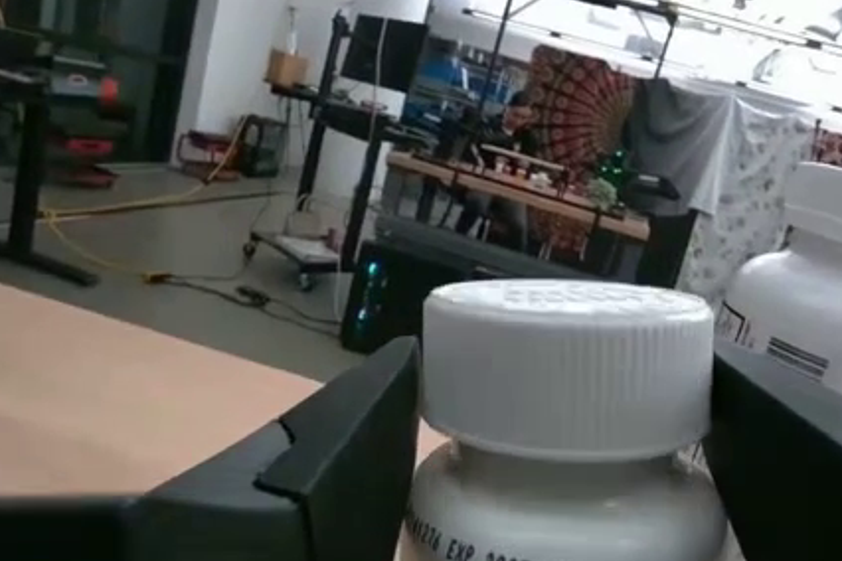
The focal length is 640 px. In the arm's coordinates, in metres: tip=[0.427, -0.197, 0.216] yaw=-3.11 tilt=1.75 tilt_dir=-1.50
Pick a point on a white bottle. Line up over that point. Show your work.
White bottle: at (566, 439)
Spot straight below the gripper: below the picture
Error right in the picture ≈ -0.003 m
Error up in the picture ≈ -0.028 m (measured in the arm's xy plane; from this camera angle, the point appears above the landing spot)
Picture right, in the arm's axes = (cos(yaw), sin(yaw)) = (cos(-3.11), sin(-3.11)) = (-1.000, -0.032)
Picture up, in the arm's axes = (-sin(yaw), cos(yaw)) = (0.032, -1.000)
Move = error right × picture right + error up × picture up = -0.003 × (-1.000, -0.032) + (-0.028) × (0.032, -1.000) = (0.002, 0.028) m
Goal = tip + move = (0.427, -0.197) + (0.002, 0.028) = (0.429, -0.169) m
Distance to move = √(0.002² + 0.028²) = 0.028 m
Lined up already (within 0.02 m)? 0.028 ≥ 0.02, so no
